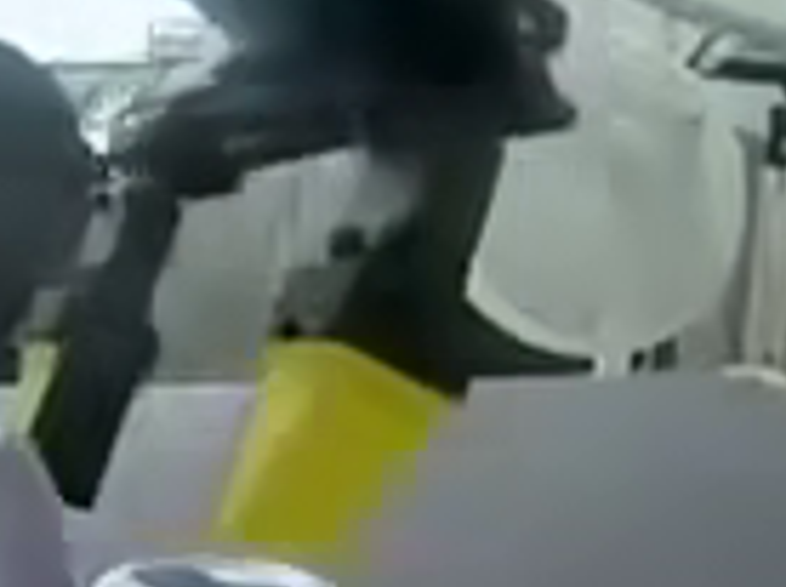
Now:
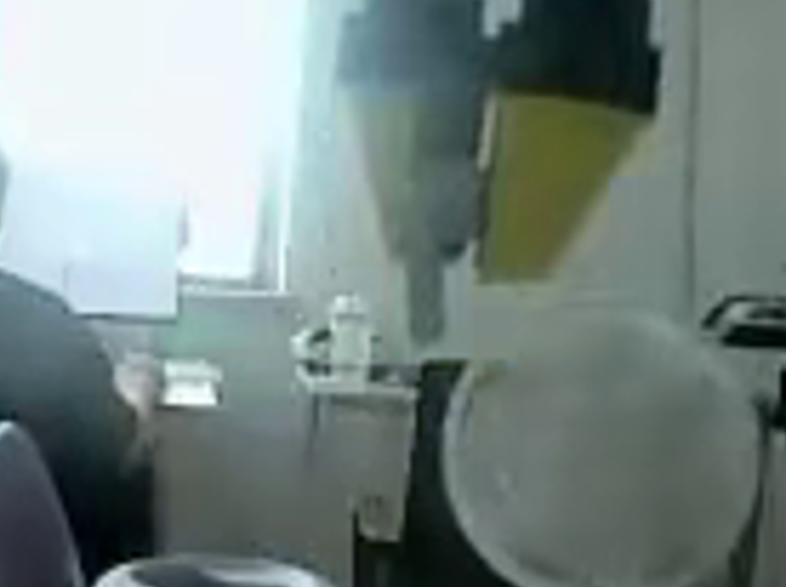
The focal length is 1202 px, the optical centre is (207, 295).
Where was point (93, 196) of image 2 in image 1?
out of view
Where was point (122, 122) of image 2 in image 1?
out of view
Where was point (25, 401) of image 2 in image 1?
out of view
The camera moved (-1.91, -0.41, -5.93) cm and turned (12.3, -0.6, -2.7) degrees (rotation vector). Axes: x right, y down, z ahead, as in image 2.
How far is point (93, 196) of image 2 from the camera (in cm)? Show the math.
Same point in image 1: out of view, so can't triangulate
Depth by eye ≈ 269.7 cm
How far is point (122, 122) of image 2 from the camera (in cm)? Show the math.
Same point in image 1: out of view, so can't triangulate
Depth by eye ≈ 297.1 cm
